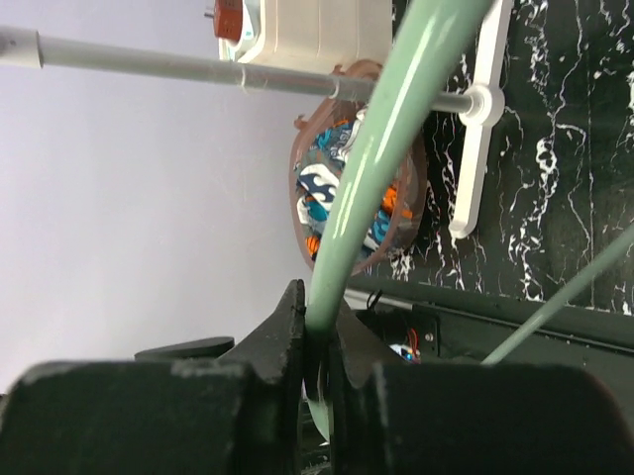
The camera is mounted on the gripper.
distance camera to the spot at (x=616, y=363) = 0.412 metres
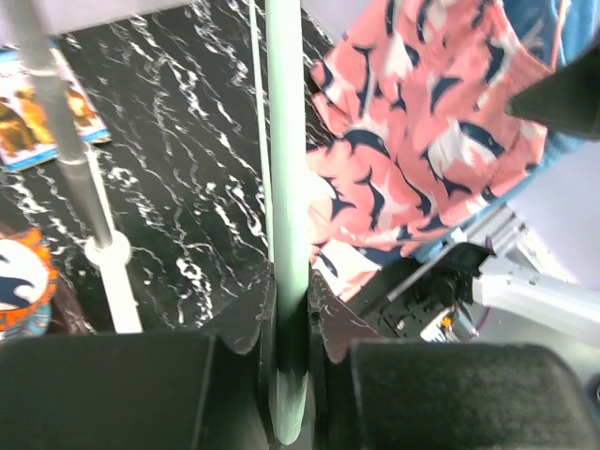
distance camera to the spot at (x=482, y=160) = 0.403 metres
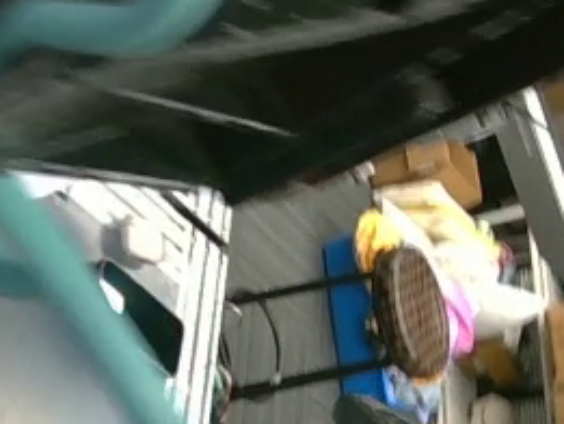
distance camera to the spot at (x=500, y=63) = 0.152 metres
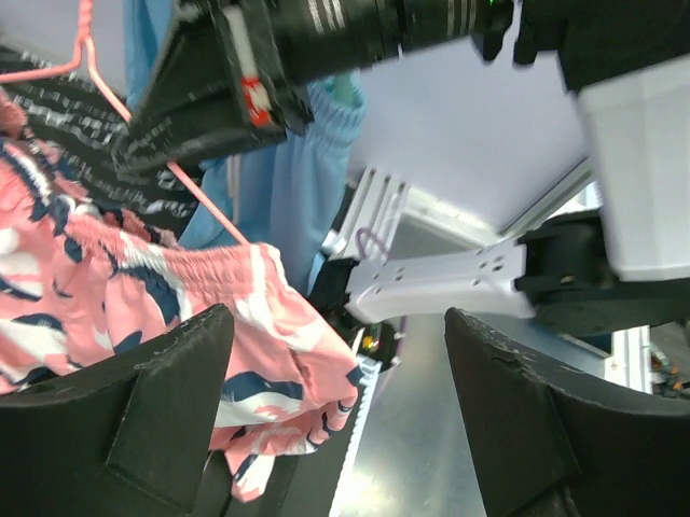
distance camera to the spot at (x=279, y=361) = 0.216 metres
